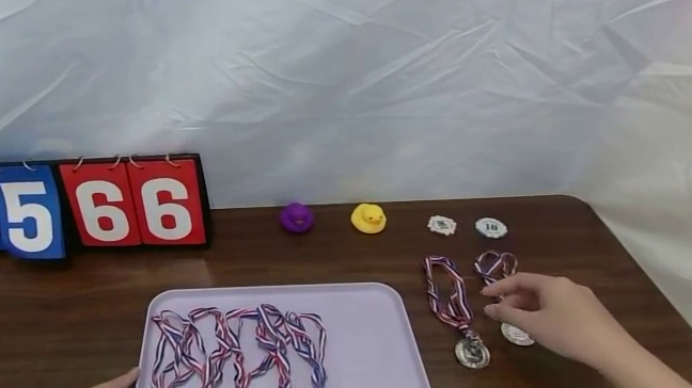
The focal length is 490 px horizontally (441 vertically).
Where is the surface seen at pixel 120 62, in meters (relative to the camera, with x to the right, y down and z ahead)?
(-0.256, -0.169, 0.525)

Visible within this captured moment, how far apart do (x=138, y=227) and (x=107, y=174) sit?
94mm

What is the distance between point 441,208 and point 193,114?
39.6 centimetres

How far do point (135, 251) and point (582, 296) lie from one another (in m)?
0.523

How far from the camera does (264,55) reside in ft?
1.697

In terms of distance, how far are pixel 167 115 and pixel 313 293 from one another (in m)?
0.297

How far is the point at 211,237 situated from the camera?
0.681m

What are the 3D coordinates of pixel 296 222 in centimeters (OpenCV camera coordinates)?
(-6.9, 4.3, 68.8)

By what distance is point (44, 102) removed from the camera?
0.535m

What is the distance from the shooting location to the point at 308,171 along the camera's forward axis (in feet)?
2.220

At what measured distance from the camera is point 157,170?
1.879 ft

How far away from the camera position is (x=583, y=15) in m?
0.576

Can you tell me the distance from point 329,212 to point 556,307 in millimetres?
334

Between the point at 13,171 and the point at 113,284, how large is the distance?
0.204 metres

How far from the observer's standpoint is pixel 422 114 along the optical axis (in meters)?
0.638

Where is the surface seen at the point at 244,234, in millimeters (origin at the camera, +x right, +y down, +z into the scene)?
(-147, 66, 707)

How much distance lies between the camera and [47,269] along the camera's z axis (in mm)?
605

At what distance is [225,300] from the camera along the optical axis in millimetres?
583
